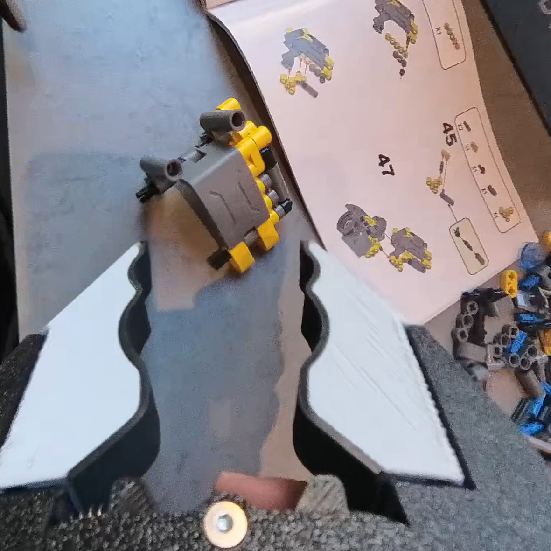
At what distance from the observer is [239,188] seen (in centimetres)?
14.9

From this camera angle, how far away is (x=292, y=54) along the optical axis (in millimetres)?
175

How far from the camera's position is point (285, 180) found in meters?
0.184

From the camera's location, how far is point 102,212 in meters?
0.150

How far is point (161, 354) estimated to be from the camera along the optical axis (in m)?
0.154

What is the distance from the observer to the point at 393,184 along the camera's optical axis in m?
0.204

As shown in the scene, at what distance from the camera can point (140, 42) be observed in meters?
0.162

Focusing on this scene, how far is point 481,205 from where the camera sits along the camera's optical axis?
22.6cm

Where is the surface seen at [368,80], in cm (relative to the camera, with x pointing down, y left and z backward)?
(-9.5, -4.3, -19.3)

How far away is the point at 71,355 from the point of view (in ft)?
0.258

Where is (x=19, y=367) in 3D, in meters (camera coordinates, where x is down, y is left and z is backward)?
(0.020, 0.055, -0.074)

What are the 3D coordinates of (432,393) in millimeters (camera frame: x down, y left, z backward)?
(24, -31, -81)

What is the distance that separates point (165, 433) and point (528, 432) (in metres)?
0.193

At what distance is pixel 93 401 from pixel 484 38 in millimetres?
280
